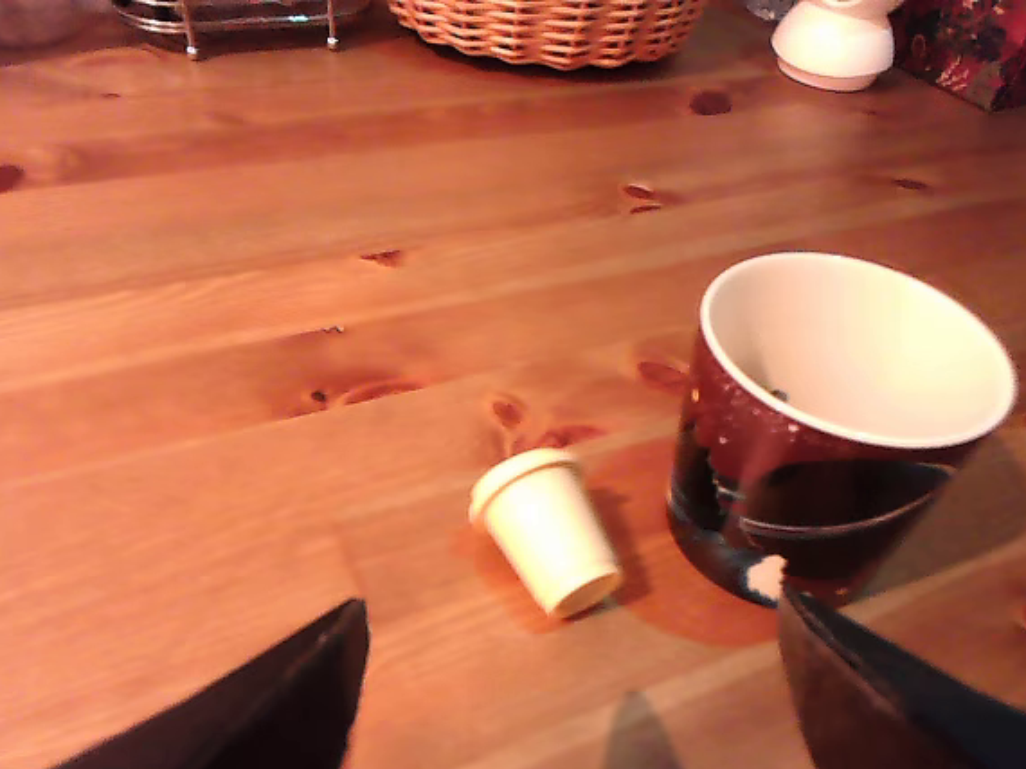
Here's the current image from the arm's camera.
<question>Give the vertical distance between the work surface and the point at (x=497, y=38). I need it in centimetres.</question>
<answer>2.5 cm.</answer>
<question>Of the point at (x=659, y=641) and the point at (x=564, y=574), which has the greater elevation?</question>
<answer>The point at (x=564, y=574).</answer>
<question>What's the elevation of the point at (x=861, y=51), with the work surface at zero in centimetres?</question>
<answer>2.6 cm.</answer>
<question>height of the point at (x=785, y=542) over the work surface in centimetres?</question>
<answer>3.3 cm.</answer>
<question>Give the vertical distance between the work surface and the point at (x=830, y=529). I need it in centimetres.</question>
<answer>4.3 cm.</answer>
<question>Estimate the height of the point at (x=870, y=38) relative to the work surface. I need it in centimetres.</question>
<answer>3.3 cm.</answer>
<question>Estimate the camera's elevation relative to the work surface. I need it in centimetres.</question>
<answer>20.5 cm.</answer>
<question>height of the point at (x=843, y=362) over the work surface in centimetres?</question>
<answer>4.9 cm.</answer>
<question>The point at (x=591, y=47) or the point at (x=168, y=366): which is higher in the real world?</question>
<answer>The point at (x=591, y=47).</answer>
